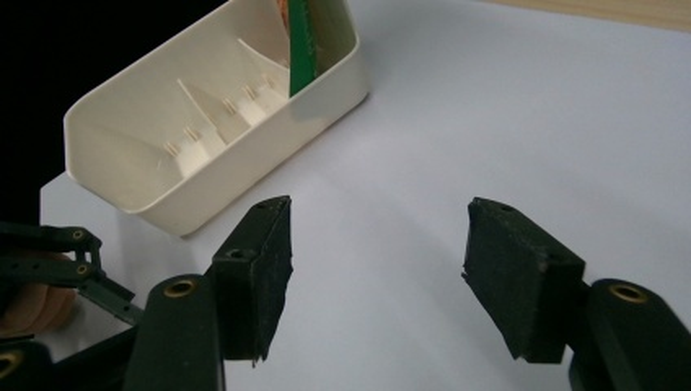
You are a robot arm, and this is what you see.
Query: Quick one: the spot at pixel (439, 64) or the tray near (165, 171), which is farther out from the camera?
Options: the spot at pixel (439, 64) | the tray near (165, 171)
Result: the tray near (165, 171)
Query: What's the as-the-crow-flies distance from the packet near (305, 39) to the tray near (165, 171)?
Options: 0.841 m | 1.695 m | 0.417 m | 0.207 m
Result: 0.207 m
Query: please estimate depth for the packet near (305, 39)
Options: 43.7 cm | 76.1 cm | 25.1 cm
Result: 25.1 cm
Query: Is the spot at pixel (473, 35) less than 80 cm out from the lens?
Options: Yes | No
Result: Yes
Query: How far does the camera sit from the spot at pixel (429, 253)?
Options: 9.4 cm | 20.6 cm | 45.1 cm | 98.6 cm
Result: 20.6 cm
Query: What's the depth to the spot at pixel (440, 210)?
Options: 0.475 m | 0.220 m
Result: 0.220 m
